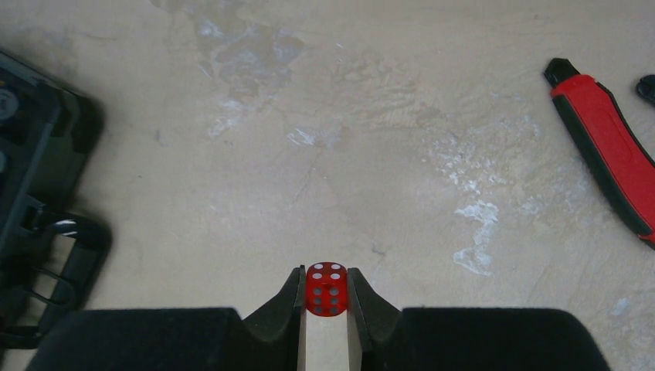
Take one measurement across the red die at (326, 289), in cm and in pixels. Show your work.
Real span ≈ 2.1 cm
Endpoints: (326, 262), (326, 316)
Span in the image = 316 - 262 = 54 px
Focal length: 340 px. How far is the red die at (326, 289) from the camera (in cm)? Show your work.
Depth = focal length · real span / span in the image = 340 · 2.1 / 54 = 13.2 cm
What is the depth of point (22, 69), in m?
0.277
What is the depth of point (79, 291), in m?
0.308
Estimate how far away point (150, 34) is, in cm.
31.0
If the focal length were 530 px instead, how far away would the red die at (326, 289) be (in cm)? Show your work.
Depth = focal length · real span / span in the image = 530 · 2.1 / 54 = 20.6 cm
